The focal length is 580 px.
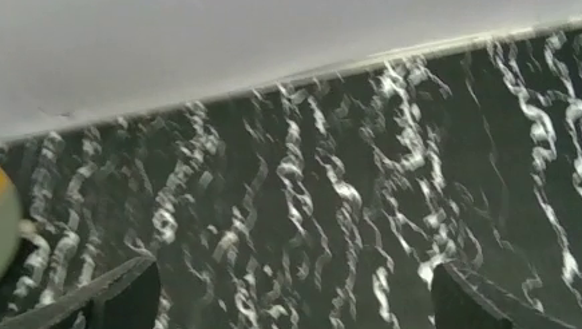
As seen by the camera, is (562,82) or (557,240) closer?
(557,240)

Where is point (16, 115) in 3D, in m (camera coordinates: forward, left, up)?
(0.848, 0.388, 0.068)

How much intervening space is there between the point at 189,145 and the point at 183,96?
81 millimetres

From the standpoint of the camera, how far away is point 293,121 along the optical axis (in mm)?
720

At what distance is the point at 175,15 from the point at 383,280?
392 millimetres

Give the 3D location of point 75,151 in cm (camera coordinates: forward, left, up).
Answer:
(80.1, 29.0, 1.6)

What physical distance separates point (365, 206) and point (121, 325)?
51.4cm

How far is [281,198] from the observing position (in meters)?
0.661

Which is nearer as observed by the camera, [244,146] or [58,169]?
[244,146]

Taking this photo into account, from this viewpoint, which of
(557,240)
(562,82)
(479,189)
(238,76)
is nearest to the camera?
(557,240)

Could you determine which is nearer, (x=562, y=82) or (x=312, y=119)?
(x=562, y=82)

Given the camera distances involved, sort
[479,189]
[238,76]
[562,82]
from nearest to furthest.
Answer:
1. [479,189]
2. [562,82]
3. [238,76]

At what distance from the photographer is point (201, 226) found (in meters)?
0.671

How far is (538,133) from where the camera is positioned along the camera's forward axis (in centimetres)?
61.1

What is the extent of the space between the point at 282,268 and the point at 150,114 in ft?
1.031

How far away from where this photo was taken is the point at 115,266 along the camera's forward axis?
2.216 feet

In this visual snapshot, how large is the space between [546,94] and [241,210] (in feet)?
1.202

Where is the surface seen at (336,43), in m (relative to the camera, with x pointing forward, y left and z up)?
(0.737, -0.058, 0.151)

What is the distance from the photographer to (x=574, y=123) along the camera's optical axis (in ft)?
1.986

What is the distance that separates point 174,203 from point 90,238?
0.368 feet

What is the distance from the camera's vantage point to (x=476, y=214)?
22.84 inches

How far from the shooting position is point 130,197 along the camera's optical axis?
0.728 m

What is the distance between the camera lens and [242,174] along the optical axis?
2.286ft
